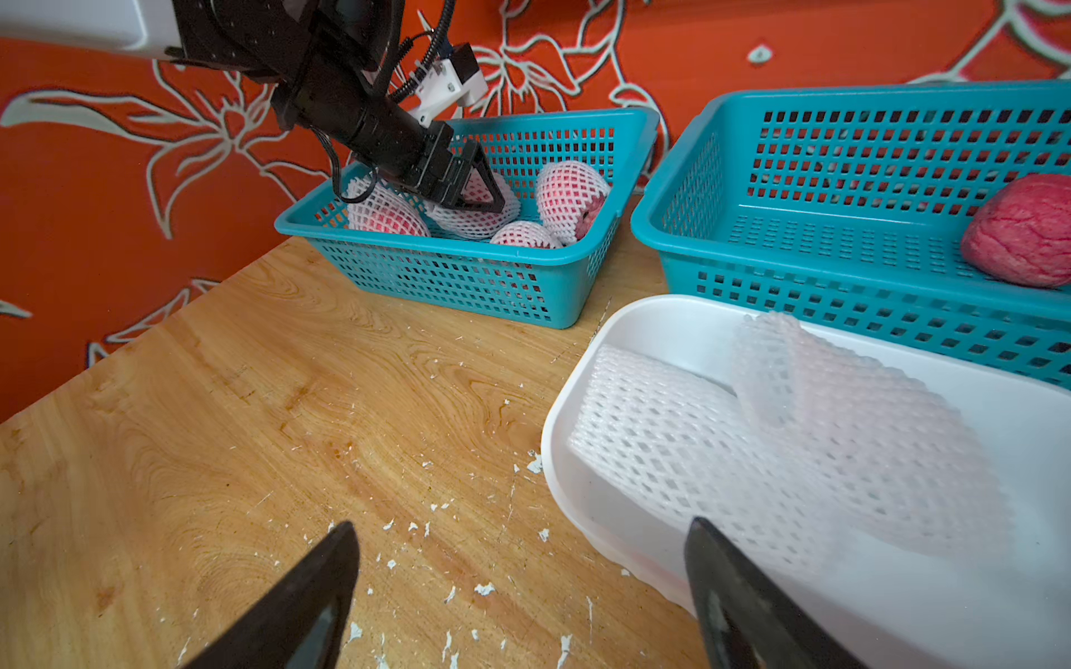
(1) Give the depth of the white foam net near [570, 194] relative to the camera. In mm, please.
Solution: About 387 millimetres
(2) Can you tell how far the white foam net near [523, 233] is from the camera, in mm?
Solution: About 329 millimetres
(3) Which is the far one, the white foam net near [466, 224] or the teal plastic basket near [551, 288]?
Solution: The white foam net
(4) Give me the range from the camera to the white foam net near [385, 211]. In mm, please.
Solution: About 418 millimetres
